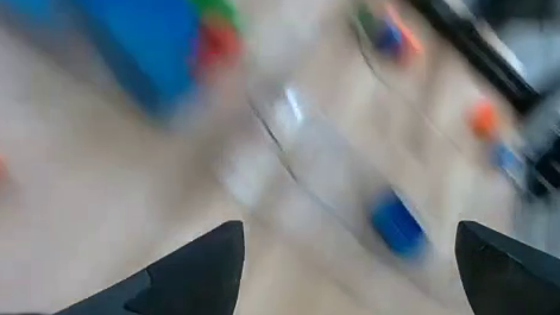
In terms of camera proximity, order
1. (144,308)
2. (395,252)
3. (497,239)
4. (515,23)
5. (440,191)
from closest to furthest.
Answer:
1. (144,308)
2. (497,239)
3. (395,252)
4. (440,191)
5. (515,23)

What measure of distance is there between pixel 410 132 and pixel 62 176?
0.382 meters

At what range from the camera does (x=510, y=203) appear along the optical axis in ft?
1.722

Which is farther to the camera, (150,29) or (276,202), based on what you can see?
(276,202)

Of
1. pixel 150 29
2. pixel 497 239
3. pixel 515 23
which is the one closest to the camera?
pixel 497 239

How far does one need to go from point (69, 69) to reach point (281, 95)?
0.188 m

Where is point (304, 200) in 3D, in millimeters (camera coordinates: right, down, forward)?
(24, 40, 361)

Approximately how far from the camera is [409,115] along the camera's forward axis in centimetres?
50.0

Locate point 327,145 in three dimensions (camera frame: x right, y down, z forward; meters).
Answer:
(0.051, -0.012, 0.407)

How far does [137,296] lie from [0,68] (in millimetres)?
298

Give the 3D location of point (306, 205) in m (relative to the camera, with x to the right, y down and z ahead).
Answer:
(0.025, 0.045, 0.359)

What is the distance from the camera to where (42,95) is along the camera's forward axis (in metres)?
0.297

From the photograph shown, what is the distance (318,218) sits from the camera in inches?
14.14

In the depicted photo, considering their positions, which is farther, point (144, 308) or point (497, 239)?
point (497, 239)

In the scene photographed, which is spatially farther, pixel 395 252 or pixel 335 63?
pixel 335 63

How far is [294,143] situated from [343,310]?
0.539 ft

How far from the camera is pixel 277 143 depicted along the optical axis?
1.239 feet

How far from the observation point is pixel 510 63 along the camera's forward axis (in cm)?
69.7

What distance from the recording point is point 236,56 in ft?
1.323

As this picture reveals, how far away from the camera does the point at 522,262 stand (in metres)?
0.073

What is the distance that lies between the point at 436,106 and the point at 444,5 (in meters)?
0.234

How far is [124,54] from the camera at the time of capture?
0.287 m

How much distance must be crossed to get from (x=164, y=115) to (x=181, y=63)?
5.0 centimetres
